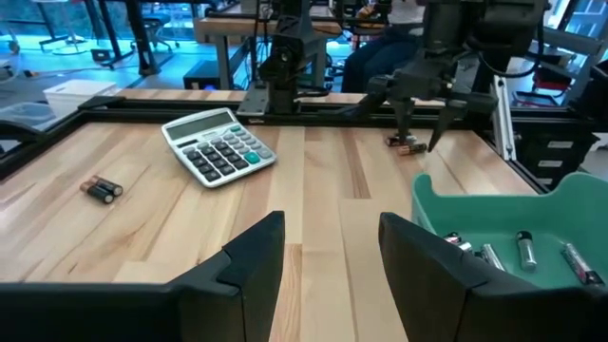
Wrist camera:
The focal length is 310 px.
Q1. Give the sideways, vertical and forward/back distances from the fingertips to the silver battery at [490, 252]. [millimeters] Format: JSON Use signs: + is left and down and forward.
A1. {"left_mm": -169, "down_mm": 118, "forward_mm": 159}

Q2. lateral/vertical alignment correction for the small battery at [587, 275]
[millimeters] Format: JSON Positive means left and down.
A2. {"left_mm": -250, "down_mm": 130}

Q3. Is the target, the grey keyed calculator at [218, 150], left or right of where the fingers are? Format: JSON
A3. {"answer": "left"}

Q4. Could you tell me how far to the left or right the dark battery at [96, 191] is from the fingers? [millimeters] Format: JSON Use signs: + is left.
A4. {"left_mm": 274}

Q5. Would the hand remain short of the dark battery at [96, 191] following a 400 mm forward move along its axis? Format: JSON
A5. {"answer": false}

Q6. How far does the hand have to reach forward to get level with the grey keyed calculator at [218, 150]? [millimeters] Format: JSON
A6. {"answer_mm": 345}

